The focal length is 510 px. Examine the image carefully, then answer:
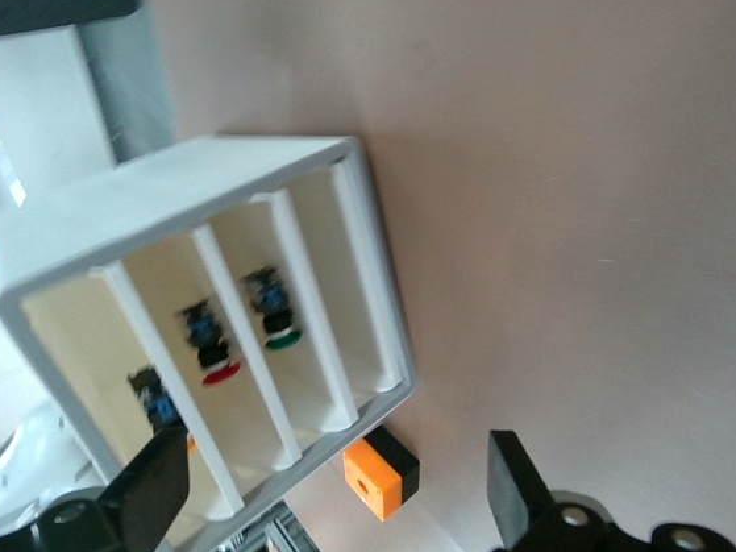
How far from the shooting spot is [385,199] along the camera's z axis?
45.7 centimetres

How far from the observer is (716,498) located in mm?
322

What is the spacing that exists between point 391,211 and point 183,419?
0.24 m

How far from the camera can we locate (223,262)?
390 mm

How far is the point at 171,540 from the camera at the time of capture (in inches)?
17.24

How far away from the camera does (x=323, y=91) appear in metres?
0.46

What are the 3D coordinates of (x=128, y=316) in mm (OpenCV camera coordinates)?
(-163, 28, 348)

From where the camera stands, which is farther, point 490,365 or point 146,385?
point 490,365

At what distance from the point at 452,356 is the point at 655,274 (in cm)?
22.6

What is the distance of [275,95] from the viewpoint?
524 millimetres

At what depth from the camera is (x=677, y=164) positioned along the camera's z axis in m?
0.25

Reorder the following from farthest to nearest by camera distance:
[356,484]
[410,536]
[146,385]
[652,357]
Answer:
1. [410,536]
2. [356,484]
3. [146,385]
4. [652,357]

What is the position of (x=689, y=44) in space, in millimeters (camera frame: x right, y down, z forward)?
(146, -105, 227)

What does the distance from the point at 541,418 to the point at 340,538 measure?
864 millimetres

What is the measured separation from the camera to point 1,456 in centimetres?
67.0

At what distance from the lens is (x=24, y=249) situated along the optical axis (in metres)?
0.37

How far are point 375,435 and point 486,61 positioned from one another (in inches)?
19.97

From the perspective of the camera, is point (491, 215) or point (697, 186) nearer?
point (697, 186)

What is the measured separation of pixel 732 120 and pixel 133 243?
34.5 centimetres

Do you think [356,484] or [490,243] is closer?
[490,243]

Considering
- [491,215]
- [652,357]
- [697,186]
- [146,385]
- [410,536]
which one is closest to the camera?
[697,186]

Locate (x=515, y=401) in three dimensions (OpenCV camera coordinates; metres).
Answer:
(0.127, 0.107, 0.438)

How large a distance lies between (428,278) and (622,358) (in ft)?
0.58
